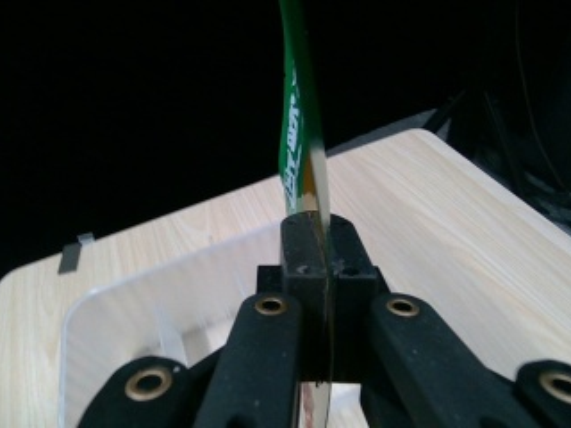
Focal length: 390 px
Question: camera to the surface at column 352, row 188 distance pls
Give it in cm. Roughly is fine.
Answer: Around 50 centimetres.

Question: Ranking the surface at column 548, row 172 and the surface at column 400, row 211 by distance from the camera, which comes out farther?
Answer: I'd go with the surface at column 548, row 172.

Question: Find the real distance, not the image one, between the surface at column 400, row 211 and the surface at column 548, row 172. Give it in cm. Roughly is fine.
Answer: About 113 centimetres apart.

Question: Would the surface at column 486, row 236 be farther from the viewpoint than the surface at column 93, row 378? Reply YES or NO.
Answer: YES

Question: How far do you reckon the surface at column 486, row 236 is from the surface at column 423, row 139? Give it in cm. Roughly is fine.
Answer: roughly 19 centimetres

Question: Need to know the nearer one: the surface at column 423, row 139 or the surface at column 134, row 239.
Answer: The surface at column 134, row 239, it seems.

